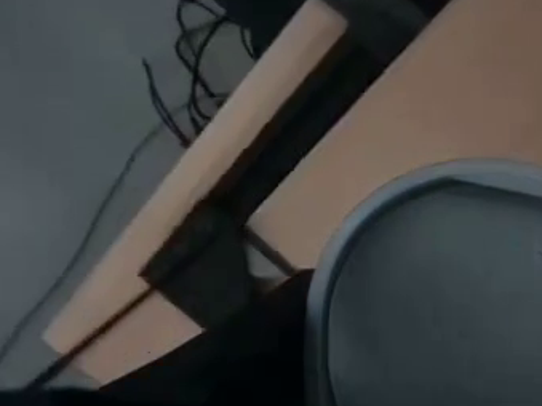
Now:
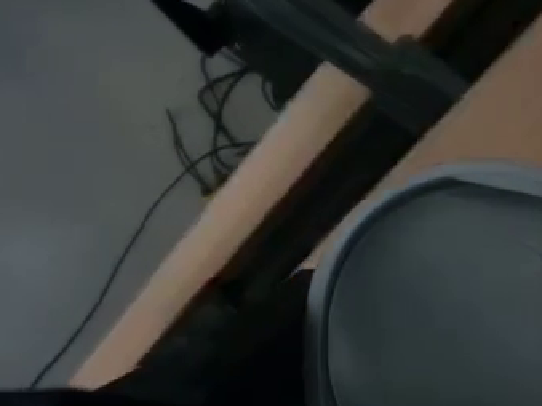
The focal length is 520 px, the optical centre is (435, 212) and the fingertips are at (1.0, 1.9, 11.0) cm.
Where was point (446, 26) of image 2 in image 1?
out of view
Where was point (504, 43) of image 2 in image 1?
out of view
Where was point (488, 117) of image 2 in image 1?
[444, 45]
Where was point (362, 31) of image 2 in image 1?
out of view
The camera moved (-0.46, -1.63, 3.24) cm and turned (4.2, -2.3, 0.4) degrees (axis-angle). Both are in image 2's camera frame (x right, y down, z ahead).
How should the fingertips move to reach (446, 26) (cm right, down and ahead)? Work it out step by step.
Match in image 1: out of view, so can't triangulate
Depth by eye ~ 15.9 cm
Right of the camera = (x - centre x) * depth / focal length = (446 - 435) * 15.9 / 520 = 0.3 cm
Down from the camera = (y - centre y) * depth / focal length = (26 - 212) * 15.9 / 520 = -5.7 cm
From the fingertips = (right, down, depth) - fingertips = (0.3, -5.7, 15.9) - (1.0, 1.9, 11.0) = (-0.7, -7.6, 4.9) cm
Between the fingers? no
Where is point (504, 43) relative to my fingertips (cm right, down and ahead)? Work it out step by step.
Match in image 1: out of view, so can't triangulate
Depth by eye ~ 15.7 cm
Right of the camera = (x - centre x) * depth / focal length = (504 - 435) * 15.7 / 520 = 2.1 cm
Down from the camera = (y - centre y) * depth / focal length = (43 - 212) * 15.7 / 520 = -5.1 cm
From the fingertips = (right, down, depth) - fingertips = (2.1, -5.1, 15.7) - (1.0, 1.9, 11.0) = (1.1, -7.0, 4.7) cm
Between the fingers? no
